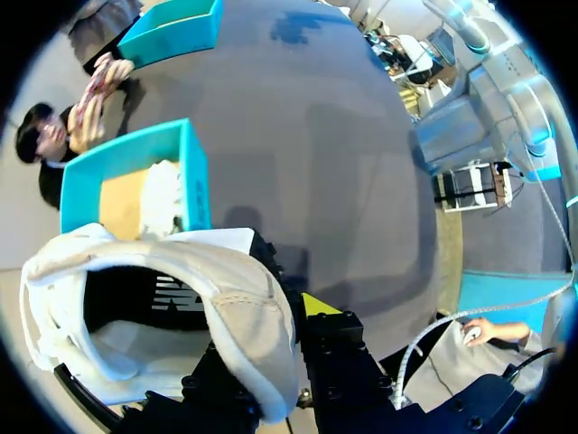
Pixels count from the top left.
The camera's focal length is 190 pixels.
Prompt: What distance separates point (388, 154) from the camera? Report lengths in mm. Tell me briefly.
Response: The camera depth at point (388, 154) is 456 millimeters.

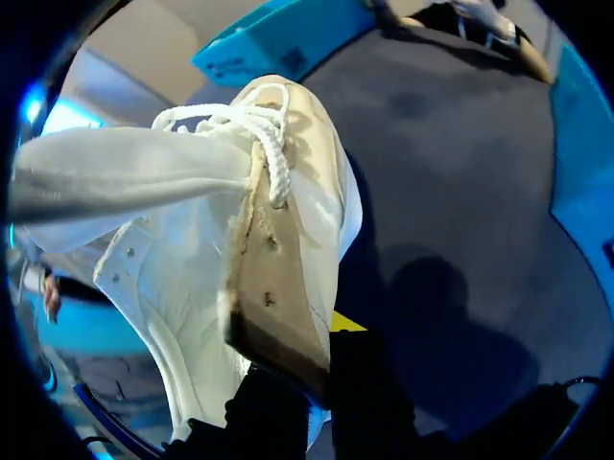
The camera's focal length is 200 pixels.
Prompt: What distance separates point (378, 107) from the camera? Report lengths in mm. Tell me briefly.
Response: The camera depth at point (378, 107) is 205 millimeters.

